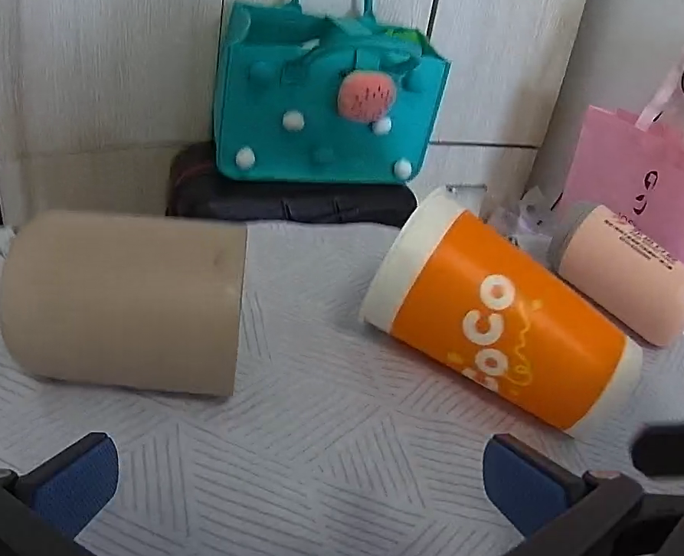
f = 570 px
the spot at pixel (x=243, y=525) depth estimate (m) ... 0.205
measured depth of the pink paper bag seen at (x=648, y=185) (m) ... 0.820
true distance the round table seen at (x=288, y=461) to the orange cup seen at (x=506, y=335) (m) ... 0.111
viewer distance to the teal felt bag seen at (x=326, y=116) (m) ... 0.695
